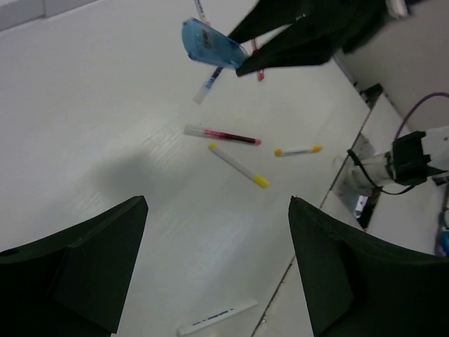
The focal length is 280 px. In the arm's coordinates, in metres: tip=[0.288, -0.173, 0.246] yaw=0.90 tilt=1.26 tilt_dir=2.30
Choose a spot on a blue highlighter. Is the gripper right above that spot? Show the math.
Blue highlighter: at (209, 47)
Going straight down, the gripper lands at: (135, 241)
Offset right in the image ≈ -0.001 m
Offset up in the image ≈ 0.114 m
Image right, in the arm's axes = (cos(yaw), sin(yaw)) = (cos(0.90), sin(0.90)) = (0.622, 0.783)
Image up, in the arm's axes = (-sin(yaw), cos(yaw)) = (-0.783, 0.622)
Move = offset right × image right + offset up × image up = -0.001 × (0.622, 0.783) + 0.114 × (-0.783, 0.622) = (-0.090, 0.070) m
New position = tip + move = (0.288, -0.173) + (-0.090, 0.070) = (0.198, -0.103) m
Length of the move = √((-0.090)² + 0.070²) = 0.114 m
Lined up (within 0.02 m)? 0.114 ≥ 0.02, so no
